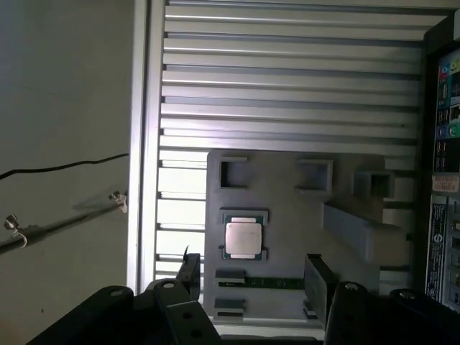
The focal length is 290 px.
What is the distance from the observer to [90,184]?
3.940ft

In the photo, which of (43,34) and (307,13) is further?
(43,34)

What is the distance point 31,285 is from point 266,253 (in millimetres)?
1330

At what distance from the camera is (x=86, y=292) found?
1224 mm

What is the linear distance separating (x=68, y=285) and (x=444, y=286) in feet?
4.442

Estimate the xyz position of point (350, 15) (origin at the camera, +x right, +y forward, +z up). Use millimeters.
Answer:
(147, 343, 196)

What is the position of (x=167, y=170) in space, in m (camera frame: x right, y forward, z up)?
(-0.079, 0.356, 0.007)

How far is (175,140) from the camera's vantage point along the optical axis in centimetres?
35.4

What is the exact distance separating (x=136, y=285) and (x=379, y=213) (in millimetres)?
318

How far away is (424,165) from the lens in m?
0.334

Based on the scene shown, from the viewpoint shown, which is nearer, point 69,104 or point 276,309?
point 276,309

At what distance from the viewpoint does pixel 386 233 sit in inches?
8.23

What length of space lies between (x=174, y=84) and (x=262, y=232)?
212mm

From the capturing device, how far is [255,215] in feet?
1.114

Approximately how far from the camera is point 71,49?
118.4 centimetres

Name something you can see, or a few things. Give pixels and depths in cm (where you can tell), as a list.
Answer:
- black cable (64, 167)
- cpu (242, 237): 33.5 cm

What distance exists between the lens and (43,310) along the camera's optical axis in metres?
1.236

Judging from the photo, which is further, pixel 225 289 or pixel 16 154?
pixel 16 154
